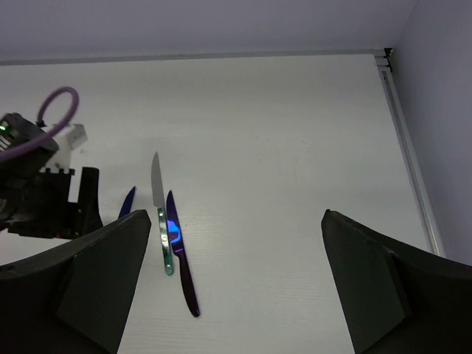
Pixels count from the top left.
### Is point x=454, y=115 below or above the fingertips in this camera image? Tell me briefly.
Point x=454, y=115 appears above the fingertips in the camera image.

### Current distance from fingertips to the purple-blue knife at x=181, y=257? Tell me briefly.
Something like 13.4 in.

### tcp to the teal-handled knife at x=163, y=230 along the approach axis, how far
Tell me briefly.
6.6 in ahead.

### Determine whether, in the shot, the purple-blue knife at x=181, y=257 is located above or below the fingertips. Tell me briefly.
The purple-blue knife at x=181, y=257 appears below the fingertips in the shot.

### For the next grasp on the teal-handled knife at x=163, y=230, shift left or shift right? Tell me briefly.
Left, no doubt.

